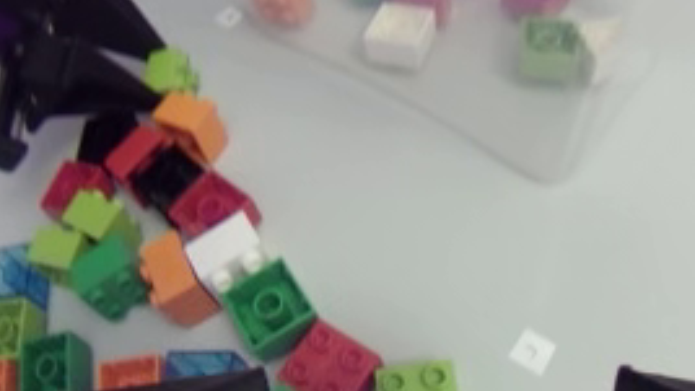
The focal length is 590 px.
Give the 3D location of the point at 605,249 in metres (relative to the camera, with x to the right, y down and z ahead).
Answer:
(0.119, 0.025, 0.255)

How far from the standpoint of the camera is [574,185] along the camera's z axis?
277mm

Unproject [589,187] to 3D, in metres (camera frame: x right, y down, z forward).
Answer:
(0.119, -0.005, 0.275)

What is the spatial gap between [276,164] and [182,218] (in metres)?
0.06

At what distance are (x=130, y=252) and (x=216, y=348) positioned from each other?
0.06m

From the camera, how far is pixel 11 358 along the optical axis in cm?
25.3

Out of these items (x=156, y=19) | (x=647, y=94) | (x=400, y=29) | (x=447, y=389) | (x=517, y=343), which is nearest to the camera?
(x=447, y=389)

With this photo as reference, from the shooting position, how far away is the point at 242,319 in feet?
0.81

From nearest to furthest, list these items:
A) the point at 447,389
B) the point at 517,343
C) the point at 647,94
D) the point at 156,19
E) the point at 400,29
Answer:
the point at 447,389 → the point at 517,343 → the point at 400,29 → the point at 647,94 → the point at 156,19

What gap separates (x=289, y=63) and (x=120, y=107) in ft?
0.34

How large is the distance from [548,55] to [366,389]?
0.490ft

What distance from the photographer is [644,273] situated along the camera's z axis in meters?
0.24

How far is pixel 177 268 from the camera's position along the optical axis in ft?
0.83

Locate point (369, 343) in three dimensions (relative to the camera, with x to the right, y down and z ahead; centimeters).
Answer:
(0.9, 6.4, 25.1)

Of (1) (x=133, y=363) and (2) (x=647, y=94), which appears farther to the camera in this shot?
(2) (x=647, y=94)

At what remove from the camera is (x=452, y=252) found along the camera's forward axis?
268mm

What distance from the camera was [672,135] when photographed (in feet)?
0.93

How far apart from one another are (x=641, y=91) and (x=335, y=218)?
18.7cm

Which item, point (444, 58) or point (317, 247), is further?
point (317, 247)

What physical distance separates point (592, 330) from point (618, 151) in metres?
0.10

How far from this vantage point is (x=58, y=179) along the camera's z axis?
1.012ft

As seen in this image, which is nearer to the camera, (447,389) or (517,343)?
(447,389)

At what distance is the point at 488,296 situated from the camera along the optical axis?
25.4cm
